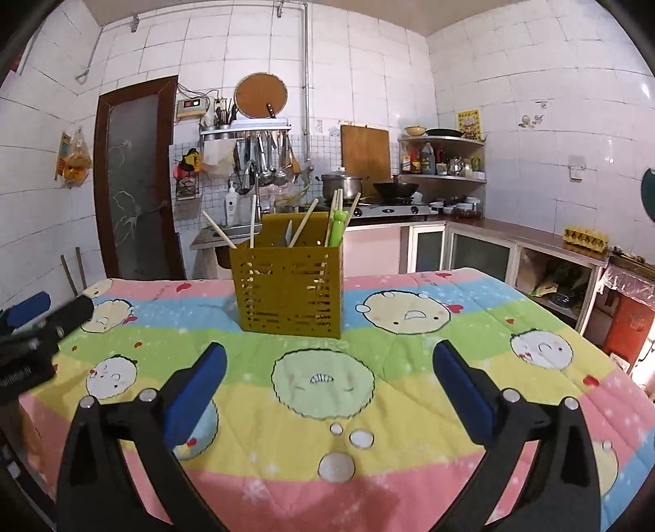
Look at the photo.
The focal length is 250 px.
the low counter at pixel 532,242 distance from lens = 100.5 centimeters
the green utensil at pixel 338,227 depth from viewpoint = 36.1 centimeters
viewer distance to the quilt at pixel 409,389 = 23.5 centimeters
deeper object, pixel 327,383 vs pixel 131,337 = pixel 131,337
